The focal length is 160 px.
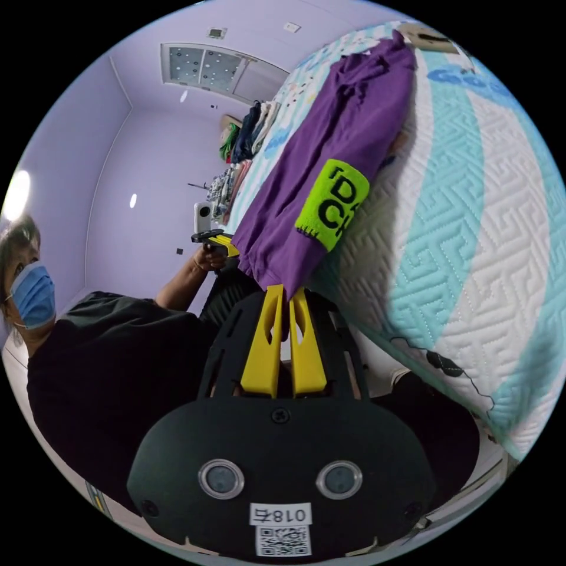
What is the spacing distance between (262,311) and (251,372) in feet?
0.126

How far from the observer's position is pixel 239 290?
49.7 cm

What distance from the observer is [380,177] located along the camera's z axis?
0.130 meters

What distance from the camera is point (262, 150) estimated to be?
653mm

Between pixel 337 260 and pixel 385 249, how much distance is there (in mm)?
59

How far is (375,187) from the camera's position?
0.135 metres

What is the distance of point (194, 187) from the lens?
232.5 centimetres

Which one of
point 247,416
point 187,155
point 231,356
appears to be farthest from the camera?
point 187,155

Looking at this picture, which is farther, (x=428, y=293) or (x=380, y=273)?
(x=380, y=273)

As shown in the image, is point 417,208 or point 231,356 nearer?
point 231,356

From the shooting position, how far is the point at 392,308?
133 millimetres

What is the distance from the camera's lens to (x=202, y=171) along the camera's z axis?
2255mm

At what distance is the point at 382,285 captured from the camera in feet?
0.452

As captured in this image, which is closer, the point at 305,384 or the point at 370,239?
the point at 305,384

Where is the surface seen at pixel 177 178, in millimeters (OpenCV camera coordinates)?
(-1870, -1898, 2132)

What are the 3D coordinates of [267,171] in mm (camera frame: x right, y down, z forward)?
(-67, -420, 512)

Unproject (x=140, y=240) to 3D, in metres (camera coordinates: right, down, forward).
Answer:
(-2.656, -0.876, 2.266)

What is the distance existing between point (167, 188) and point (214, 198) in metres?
2.507

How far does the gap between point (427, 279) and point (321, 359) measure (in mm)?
106

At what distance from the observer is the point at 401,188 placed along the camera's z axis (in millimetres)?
111

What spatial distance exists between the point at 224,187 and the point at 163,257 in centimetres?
271.2

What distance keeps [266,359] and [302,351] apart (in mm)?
17

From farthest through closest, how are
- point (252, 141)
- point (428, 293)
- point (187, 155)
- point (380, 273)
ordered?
point (187, 155) > point (252, 141) > point (380, 273) > point (428, 293)
